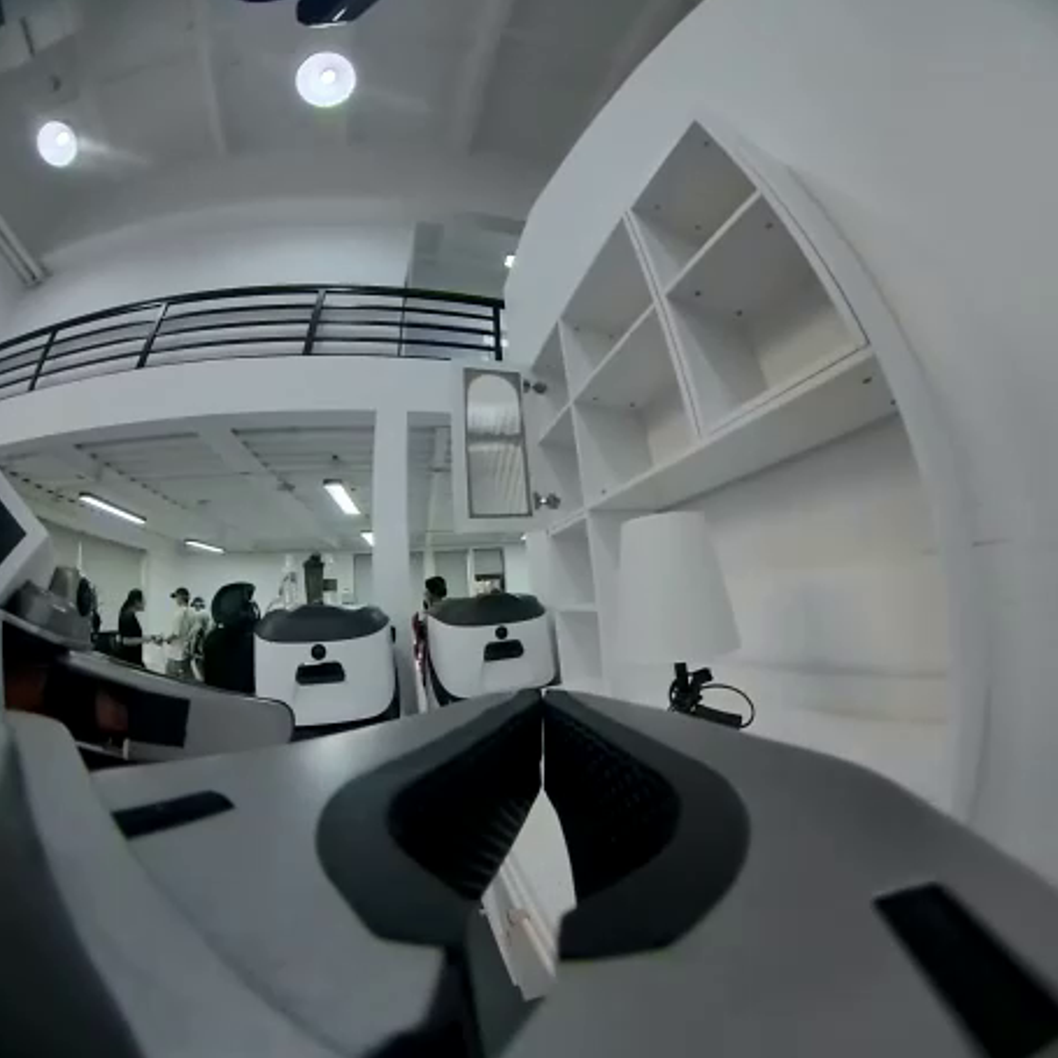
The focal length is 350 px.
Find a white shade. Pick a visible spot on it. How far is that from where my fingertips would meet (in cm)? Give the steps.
Where the fingertips would meet: at (519, 694), depth ≈ 10.7 cm
White shade: at (673, 596), depth ≈ 39.0 cm
Forward = object depth - fingertip depth = 39.0 - 10.7 = 28.3 cm
Right of the fingertips ≈ 16.0 cm
Down from the fingertips ≈ 2.5 cm
Distance = sqrt(forward^2 + right^2 + down^2) = sqrt(28.3^2 + 16.0^2 + 2.5^2) = 32.6 cm
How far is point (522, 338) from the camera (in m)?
2.317
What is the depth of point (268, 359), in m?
2.046
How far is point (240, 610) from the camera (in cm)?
128.7
